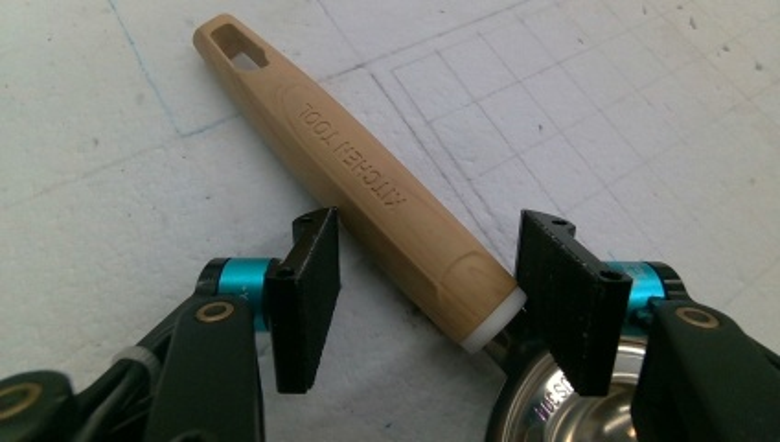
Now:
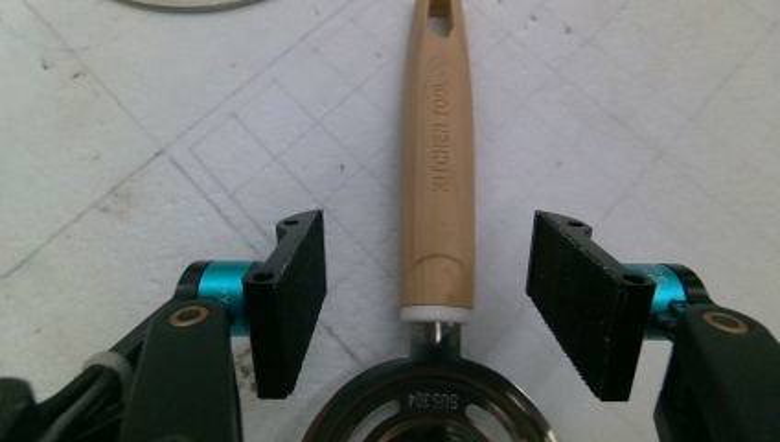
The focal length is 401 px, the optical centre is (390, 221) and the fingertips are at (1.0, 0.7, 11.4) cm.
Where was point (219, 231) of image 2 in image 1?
[412, 152]
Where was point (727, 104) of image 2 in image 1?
out of view
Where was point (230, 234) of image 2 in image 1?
[423, 158]
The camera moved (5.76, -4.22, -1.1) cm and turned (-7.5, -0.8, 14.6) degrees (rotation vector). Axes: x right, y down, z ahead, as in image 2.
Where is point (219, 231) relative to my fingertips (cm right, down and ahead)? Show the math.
In image 1: (412, 152)
Lens distortion: small
With the camera's turn undone = (412, 152) rotated by (7.5, 0.8, -14.6) degrees = (393, 93)
Shift in x = 393 - 219 = 174 px
Pixels from centre = 393 - 390 = 3 px
Depth = (focal length * move right - pixels from centre * move ahead) / shift = (401 * 5.76 - 3 * (-1.1)) / 174 = (2309.76 - (-3.3)) / 174 = 2313.06 / 174 = 13.3 cm
Right of the camera = (x - centre x) * depth / focal length = (219 - 390) * 13.3 / 401 = -5.7 cm
Down from the camera = (y - centre y) * depth / focal length = (231 - 221) * 13.3 / 401 = 0.3 cm
From the fingertips = (right, down, depth) - fingertips = (-5.7, 0.3, 13.3) - (1.0, 0.7, 11.4) = (-6.7, -0.4, 1.9) cm
Between the fingers? no
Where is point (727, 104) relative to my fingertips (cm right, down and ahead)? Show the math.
In image 1: out of view, so can't triangulate
Depth by eye ~ 14.9 cm
Right of the camera ~ 12.7 cm
Down from the camera ~ -4.4 cm
From the fingertips = (right, down, depth) - fingertips = (12.7, -4.4, 14.9) - (1.0, 0.7, 11.4) = (11.7, -5.1, 3.5) cm
Between the fingers? no
